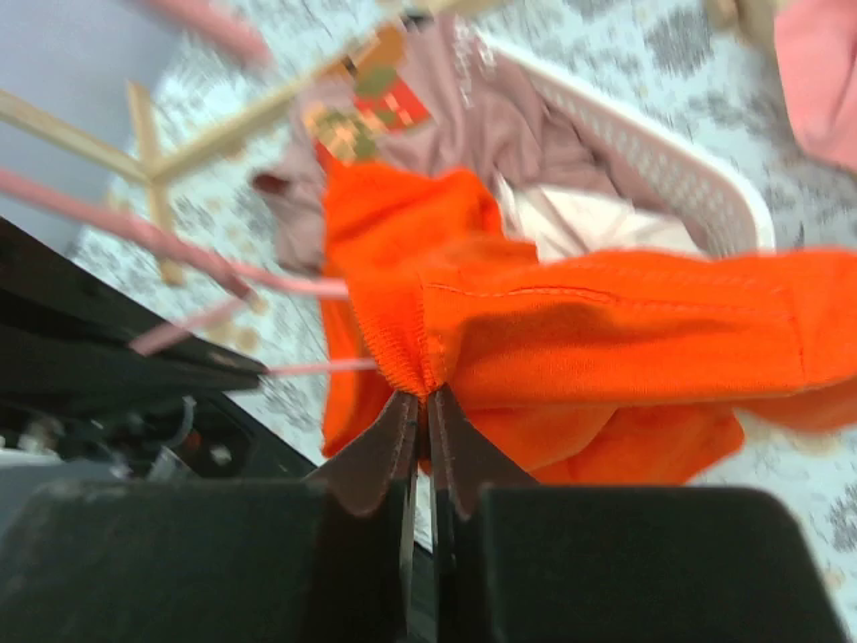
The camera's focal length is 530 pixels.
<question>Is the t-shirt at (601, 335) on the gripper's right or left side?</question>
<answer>Right, I think.</answer>
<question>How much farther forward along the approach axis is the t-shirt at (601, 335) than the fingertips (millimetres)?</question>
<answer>About 24 millimetres, forward only.</answer>
